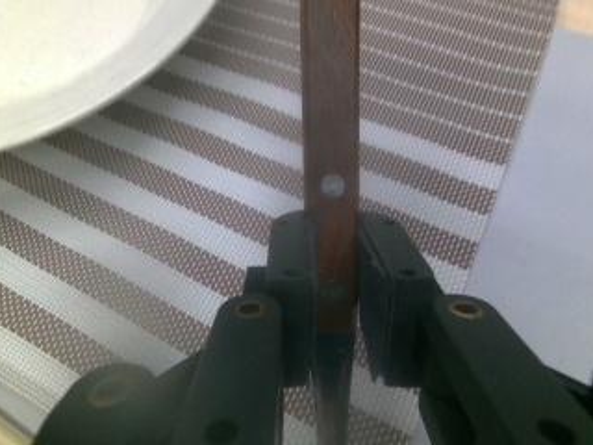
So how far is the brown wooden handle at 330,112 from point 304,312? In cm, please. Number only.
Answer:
4.0
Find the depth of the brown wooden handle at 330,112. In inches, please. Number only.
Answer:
3.3
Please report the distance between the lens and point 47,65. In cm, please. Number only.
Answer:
18.4
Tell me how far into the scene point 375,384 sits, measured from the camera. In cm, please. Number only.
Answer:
12.2
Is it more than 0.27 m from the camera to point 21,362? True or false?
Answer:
False.
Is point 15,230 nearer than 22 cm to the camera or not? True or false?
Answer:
True.
